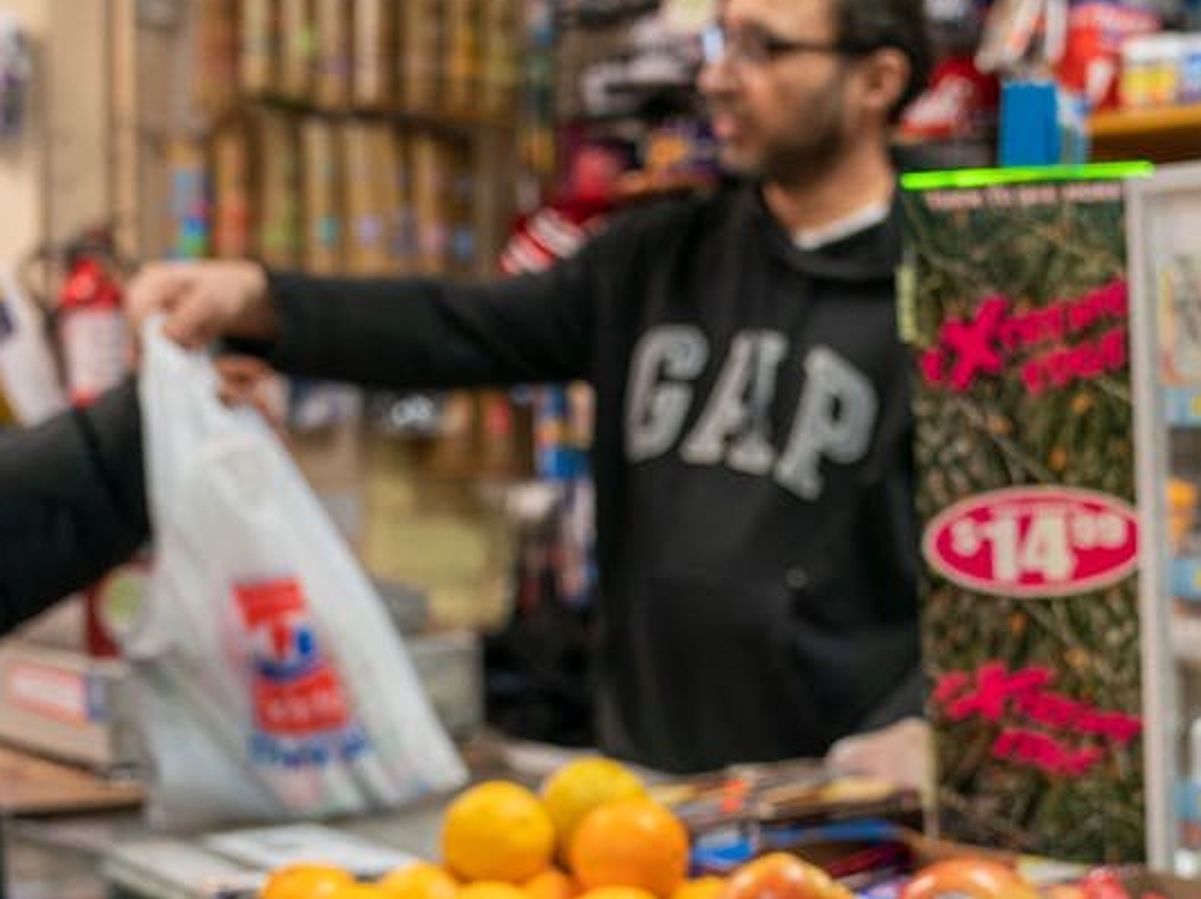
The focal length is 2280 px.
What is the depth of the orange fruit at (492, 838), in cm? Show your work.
Endpoints: (439, 838), (559, 838)
Real size ≈ 10.5 cm
Apparent size = 559 - 439 = 120 px
Distance = focal length * real size / apparent size = 2280 * 10.5 / 120 = 199.5 cm
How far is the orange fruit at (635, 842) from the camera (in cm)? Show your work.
Endpoints: (565, 848), (690, 848)
Real size ≈ 10.6 cm
Apparent size = 690 - 565 = 125 px
Distance = focal length * real size / apparent size = 2280 * 10.6 / 125 = 193.3 cm
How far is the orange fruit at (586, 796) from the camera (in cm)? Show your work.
Endpoints: (557, 843), (643, 781)
Real size ≈ 9.4 cm
Apparent size = sqrt((643 - 557)^2 + (843 - 781)^2) = 106 px
Distance = focal length * real size / apparent size = 2280 * 9.4 / 106 = 202.2 cm
